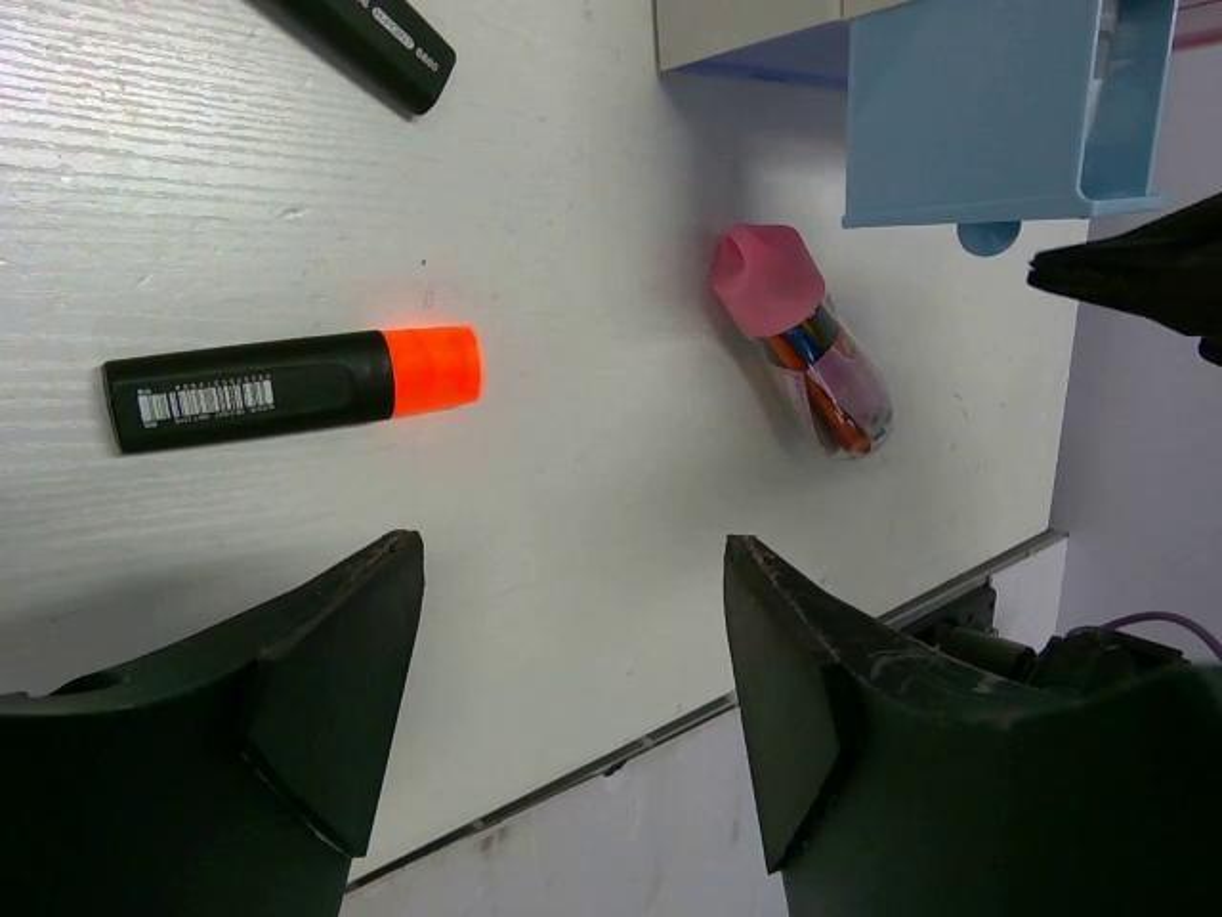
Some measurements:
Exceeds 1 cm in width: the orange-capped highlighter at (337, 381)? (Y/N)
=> Y
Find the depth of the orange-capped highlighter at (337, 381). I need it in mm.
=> Estimated at 216 mm.
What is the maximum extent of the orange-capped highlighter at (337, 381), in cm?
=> Around 10.5 cm, longest side.
